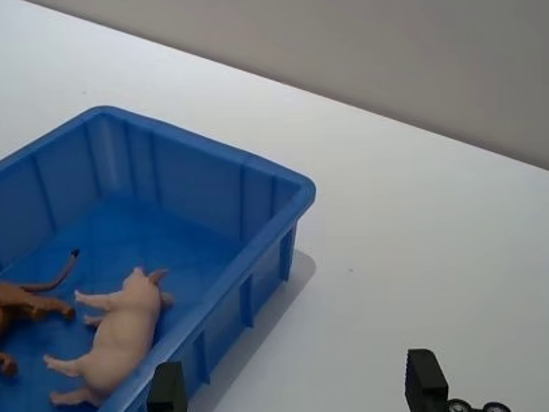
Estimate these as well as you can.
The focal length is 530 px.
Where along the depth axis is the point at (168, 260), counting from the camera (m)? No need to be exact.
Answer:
It's 0.37 meters away.
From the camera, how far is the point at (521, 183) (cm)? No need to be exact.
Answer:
Estimated at 47 centimeters.
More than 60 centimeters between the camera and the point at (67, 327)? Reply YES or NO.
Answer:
NO
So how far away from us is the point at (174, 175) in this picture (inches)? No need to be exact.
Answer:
Its depth is about 15 inches.
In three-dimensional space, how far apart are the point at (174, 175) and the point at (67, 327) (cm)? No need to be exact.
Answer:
About 13 centimeters.
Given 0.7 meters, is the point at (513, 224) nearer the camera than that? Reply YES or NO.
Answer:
YES
